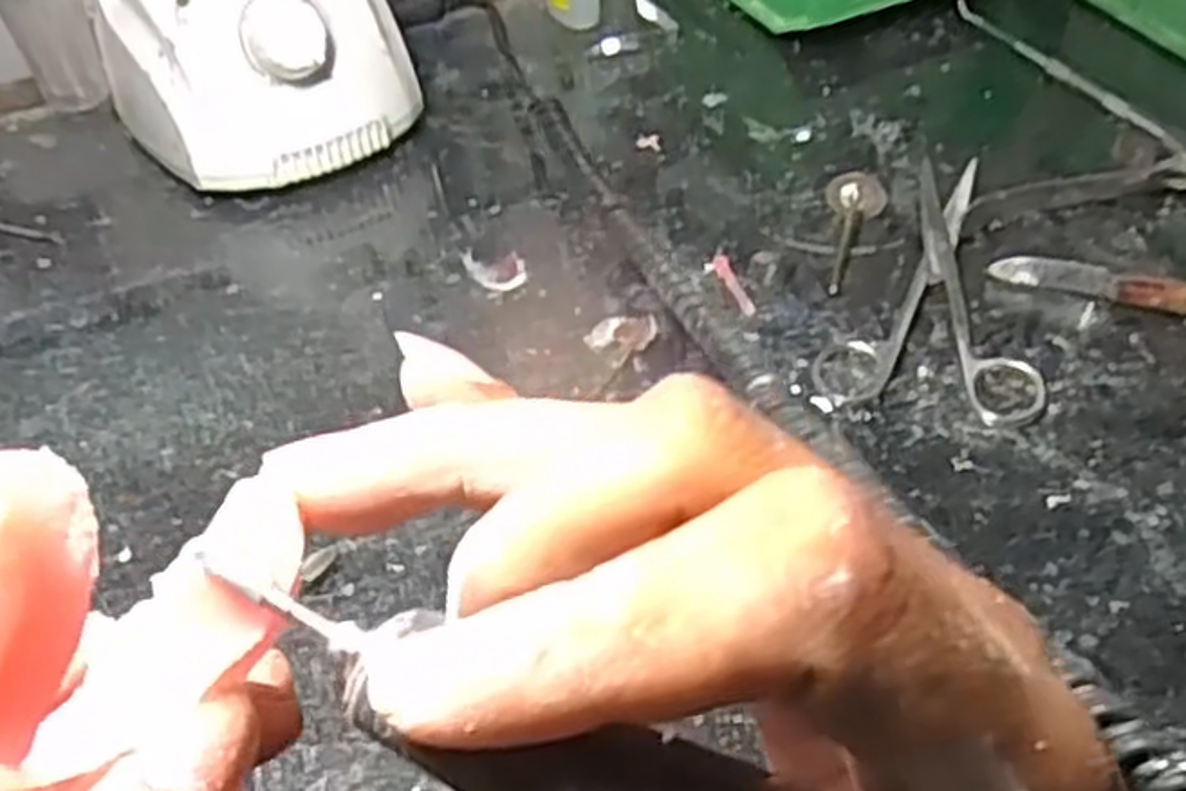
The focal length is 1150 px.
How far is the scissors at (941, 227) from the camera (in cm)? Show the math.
Opposite edges: (977, 160), (977, 416)
Real size parallel to the image plane ≈ 9.0 cm
Size in the image = 416 - 160 = 256 px
Depth = focal length · real size / size in the image = 1150 · 9.0 / 256 = 40.4 cm
